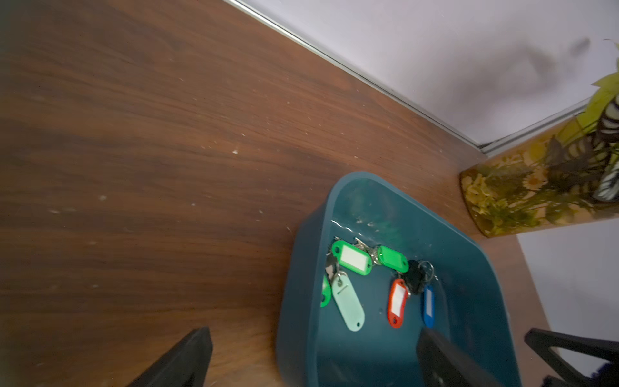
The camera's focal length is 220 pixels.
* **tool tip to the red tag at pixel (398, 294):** 17.5 cm
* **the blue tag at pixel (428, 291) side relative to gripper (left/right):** right
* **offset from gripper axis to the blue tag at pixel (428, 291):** right 14.6 cm, down 11.6 cm
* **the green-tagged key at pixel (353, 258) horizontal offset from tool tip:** right 4.3 cm
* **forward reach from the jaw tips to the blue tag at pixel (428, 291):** 13.3 cm
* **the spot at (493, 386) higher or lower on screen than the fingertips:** lower
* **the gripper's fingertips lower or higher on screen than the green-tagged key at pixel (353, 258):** lower
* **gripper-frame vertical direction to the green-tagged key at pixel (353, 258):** down
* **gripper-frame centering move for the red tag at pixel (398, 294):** right 9.6 cm, down 9.7 cm
